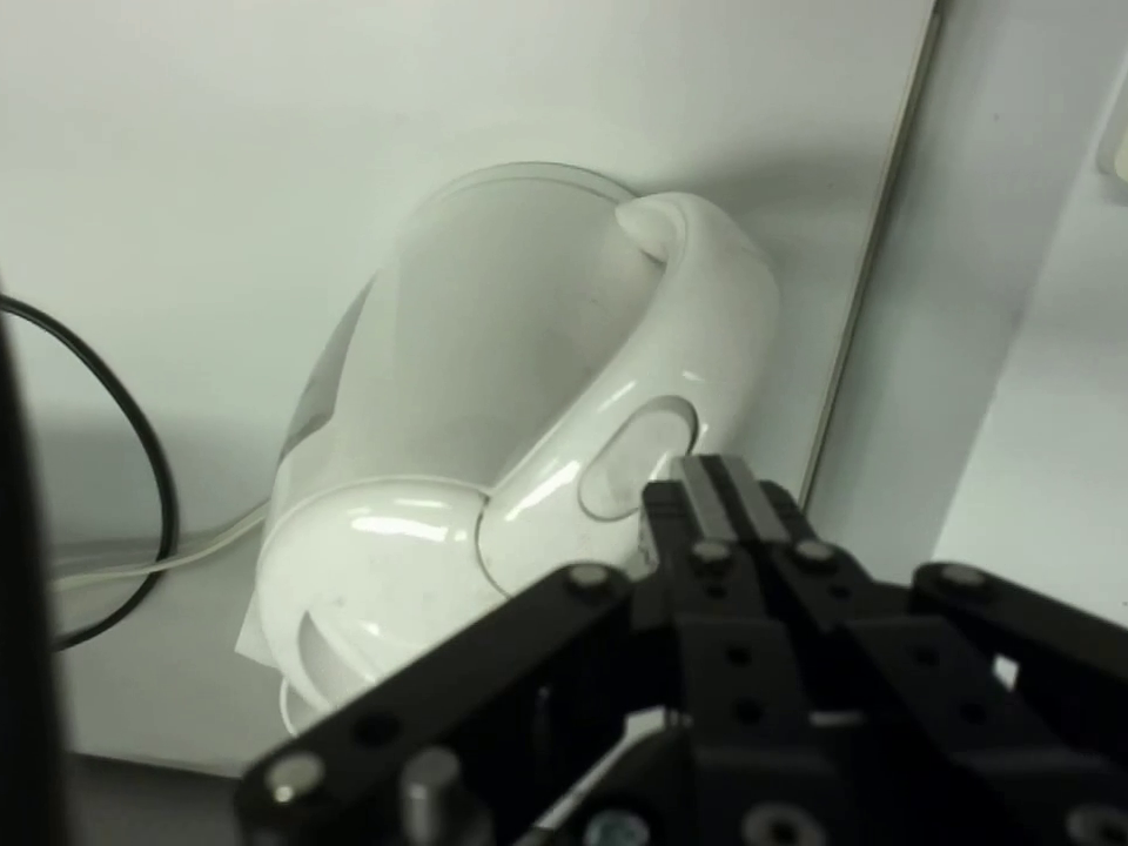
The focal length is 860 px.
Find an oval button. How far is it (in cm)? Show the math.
Pixel: (655, 436)
Edge pixels: (588, 513), (685, 403)
Size in pixels = √((685 − 588)² + (513 − 403)²) = 147 px
True size ≈ 3.3 cm
Distance = focal length × true size / size in pixels = 860 × 3.3 / 147 = 19.3 cm
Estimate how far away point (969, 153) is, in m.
0.323
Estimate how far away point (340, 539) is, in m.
0.208
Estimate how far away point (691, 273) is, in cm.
21.1
